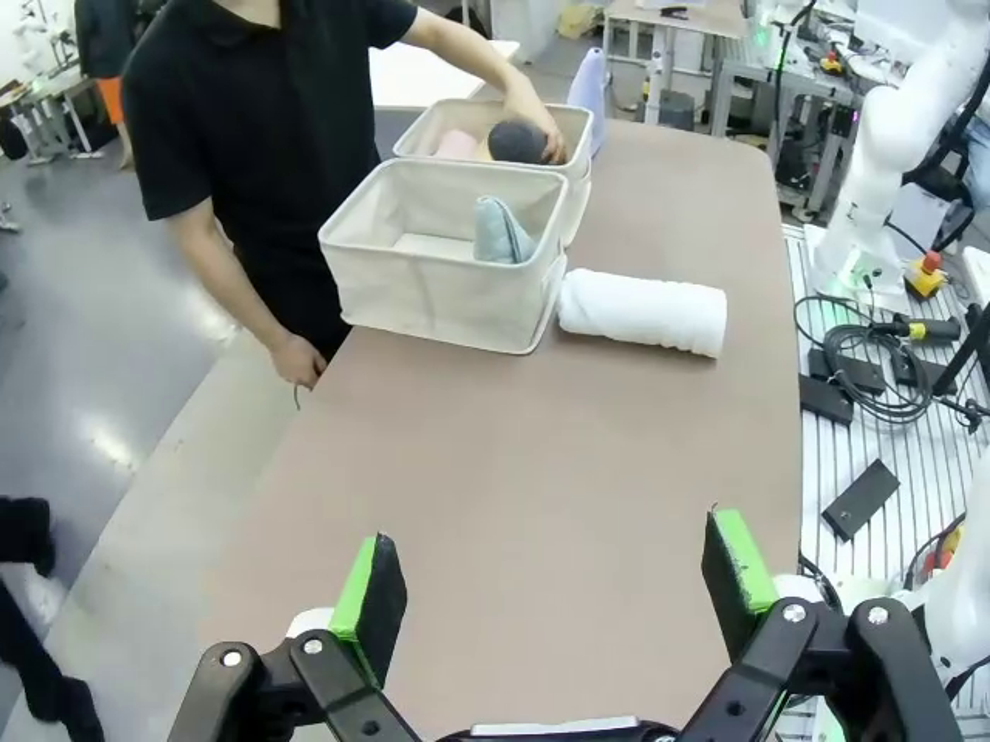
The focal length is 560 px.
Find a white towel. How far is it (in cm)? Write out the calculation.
Location: (630, 309)
Opposite edges: (560, 295), (724, 324)
Apparent size = √((724 − 560)² + (324 − 295)²) = 167 px
Actual size ≈ 20.6 cm
Depth = focal length × actual size / apparent size = 560 × 20.6 / 167 = 69.1 cm
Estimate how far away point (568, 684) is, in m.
0.46
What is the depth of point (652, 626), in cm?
48.3
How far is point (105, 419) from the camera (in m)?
1.78
